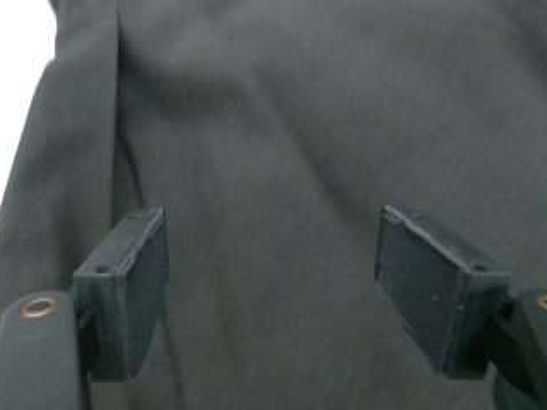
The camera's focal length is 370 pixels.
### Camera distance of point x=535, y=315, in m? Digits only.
0.066

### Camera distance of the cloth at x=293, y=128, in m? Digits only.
0.215

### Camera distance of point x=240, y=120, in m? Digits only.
0.214

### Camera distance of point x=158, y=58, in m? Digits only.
0.222

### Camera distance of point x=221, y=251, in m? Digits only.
0.188

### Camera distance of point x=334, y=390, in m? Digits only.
0.174

